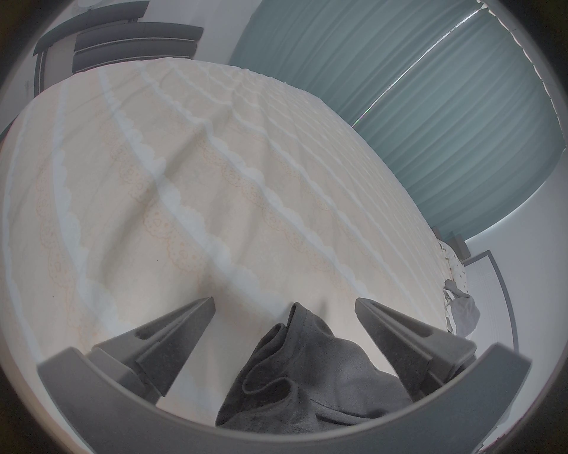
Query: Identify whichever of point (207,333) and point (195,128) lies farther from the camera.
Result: Point (195,128)
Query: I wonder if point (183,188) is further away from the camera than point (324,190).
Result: No
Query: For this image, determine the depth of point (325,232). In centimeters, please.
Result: 16.7 cm
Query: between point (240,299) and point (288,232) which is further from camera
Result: Point (288,232)
